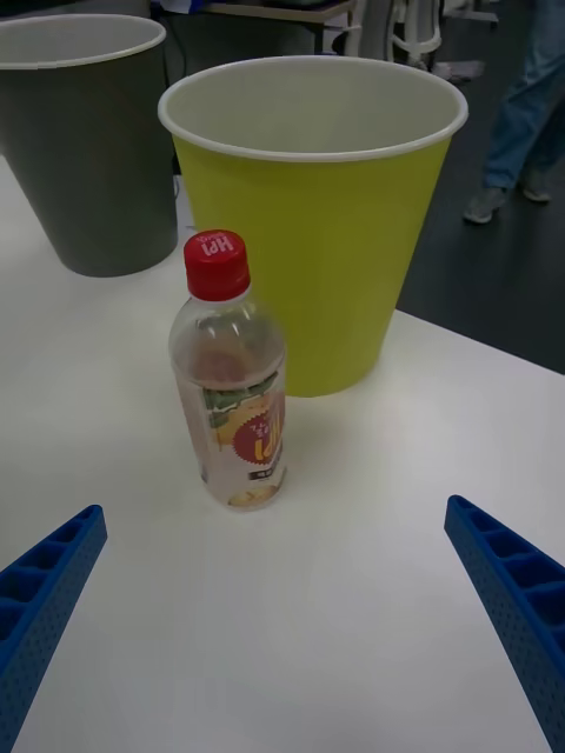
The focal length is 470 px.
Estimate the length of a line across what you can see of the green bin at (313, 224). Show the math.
True size: about 24.4 cm
Edge pixels: (295, 56), (386, 331)
Size in pixels = sqrt((386 - 295)^2 + (331 - 56)^2) = 290 px
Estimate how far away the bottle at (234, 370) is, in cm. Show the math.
True size: about 6.3 cm
Edge pixels: (173, 370), (284, 370)
Size in pixels = 284 - 173 = 111 px
Depth = focal length * true size / size in pixels = 470 * 6.3 / 111 = 26.7 cm
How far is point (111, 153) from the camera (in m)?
0.460
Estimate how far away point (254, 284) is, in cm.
33.9
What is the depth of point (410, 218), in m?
0.307
